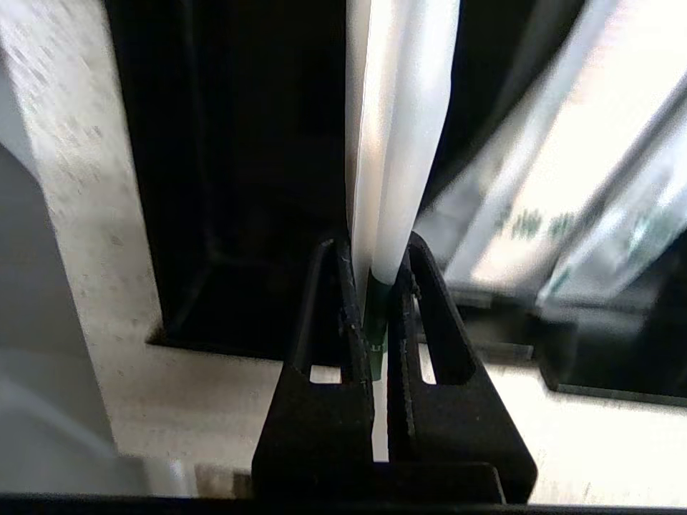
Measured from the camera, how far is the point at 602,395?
0.150m

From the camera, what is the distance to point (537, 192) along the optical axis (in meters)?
0.136

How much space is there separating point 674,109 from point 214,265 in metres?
0.147

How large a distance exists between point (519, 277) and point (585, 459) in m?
0.152

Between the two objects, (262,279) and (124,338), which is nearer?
(262,279)

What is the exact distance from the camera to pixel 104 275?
0.640 feet

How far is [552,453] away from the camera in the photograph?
0.249 meters

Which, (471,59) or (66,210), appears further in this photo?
(66,210)

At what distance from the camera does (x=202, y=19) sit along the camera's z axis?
0.427 feet

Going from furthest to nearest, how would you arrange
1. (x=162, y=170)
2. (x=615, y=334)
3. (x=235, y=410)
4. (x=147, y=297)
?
(x=235, y=410), (x=147, y=297), (x=615, y=334), (x=162, y=170)

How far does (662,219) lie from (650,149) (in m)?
0.019

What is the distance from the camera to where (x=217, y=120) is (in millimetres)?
146

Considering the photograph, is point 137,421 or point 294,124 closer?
point 294,124

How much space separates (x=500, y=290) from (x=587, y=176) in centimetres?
4.8

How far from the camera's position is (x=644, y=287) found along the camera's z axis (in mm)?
167

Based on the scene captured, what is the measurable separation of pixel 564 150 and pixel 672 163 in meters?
0.027

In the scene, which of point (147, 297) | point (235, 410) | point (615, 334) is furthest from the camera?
point (235, 410)

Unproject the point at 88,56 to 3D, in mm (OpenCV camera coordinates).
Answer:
(-81, -64, 146)

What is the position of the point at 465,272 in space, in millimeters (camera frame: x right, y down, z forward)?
(41, 5, 158)

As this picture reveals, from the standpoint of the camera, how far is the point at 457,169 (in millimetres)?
143

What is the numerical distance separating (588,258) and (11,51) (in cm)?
19.3

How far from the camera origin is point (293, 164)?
0.154 meters

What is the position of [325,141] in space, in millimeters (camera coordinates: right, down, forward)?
(-6, -37, 148)
